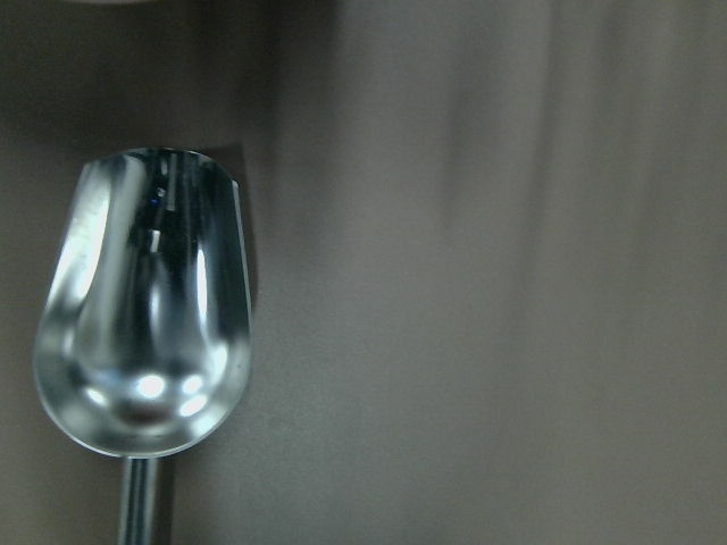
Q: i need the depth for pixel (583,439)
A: About 338 mm.
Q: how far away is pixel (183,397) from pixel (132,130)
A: About 138 mm.
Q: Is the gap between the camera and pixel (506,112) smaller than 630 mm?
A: Yes.
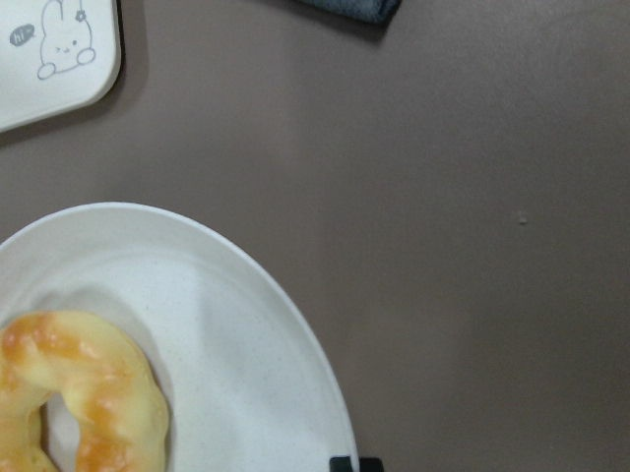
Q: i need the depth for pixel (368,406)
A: About 264 mm.
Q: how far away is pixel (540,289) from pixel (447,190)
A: About 72 mm.
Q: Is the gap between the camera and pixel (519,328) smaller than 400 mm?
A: Yes.
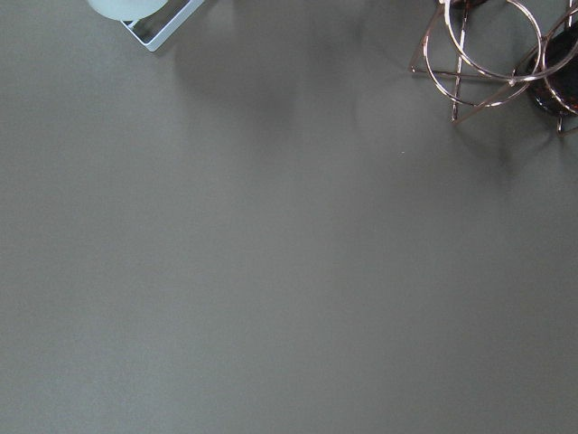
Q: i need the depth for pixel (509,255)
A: About 369 mm.
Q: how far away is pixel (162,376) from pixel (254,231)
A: About 161 mm.
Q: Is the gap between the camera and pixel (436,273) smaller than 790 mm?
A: Yes.
